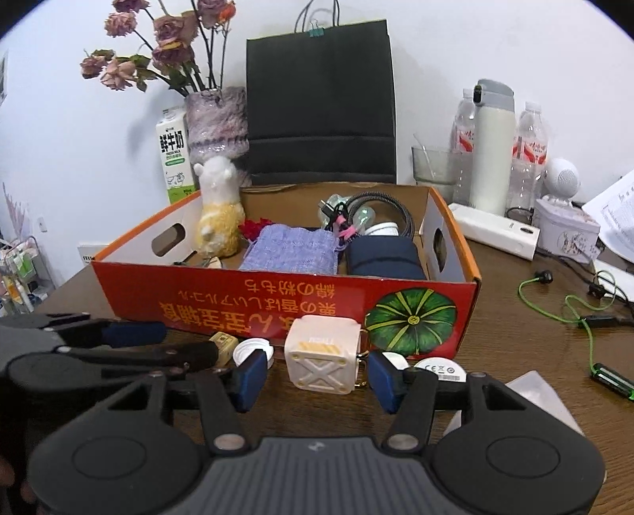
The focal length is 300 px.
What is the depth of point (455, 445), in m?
0.051
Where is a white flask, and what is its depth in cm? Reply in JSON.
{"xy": [493, 147], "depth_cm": 33.6}
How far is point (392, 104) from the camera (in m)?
0.372
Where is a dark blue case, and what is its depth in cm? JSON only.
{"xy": [382, 256], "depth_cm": 24.9}
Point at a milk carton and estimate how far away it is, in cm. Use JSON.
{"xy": [174, 159], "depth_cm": 53.0}
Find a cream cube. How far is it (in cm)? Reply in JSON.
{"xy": [321, 357], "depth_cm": 16.5}
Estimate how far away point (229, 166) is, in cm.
34.1
